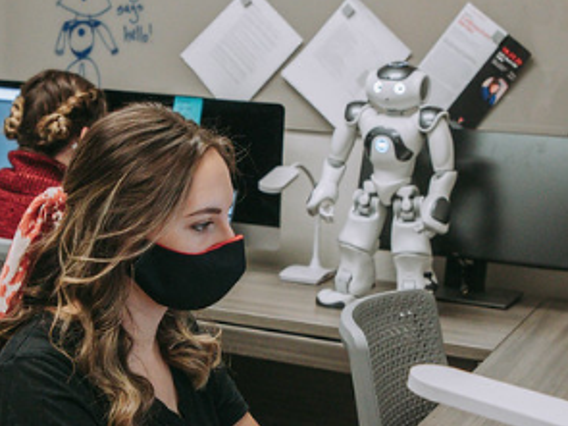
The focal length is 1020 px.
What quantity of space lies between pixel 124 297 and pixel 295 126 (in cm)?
174

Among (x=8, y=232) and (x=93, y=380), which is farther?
(x=8, y=232)

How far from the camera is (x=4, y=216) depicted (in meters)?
2.25

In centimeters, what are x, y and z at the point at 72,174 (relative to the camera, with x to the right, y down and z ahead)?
(-23, -4, 112)

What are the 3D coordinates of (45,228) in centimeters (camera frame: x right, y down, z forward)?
(-31, 2, 131)

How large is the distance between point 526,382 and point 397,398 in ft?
0.85

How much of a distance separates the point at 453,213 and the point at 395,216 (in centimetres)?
19

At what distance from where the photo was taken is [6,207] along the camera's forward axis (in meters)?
2.25

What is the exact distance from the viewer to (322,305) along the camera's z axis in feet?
7.73

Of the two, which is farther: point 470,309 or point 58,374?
point 470,309

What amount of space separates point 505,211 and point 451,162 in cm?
21

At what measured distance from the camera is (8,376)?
1.02 m

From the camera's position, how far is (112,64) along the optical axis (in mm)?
2983

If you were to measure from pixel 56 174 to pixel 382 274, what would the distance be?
92cm

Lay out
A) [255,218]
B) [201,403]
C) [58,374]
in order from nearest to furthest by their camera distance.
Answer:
[58,374], [201,403], [255,218]

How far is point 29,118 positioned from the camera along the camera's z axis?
2.30 meters

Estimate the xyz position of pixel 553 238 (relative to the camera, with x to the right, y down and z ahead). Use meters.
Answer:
(0.62, 0.06, 2.42)

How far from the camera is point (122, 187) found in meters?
1.08

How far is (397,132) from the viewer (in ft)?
7.68

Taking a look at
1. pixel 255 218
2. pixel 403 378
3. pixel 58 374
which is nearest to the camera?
pixel 58 374

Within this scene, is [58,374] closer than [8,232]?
Yes

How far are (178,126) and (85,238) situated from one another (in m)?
0.16

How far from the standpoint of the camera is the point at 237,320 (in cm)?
226
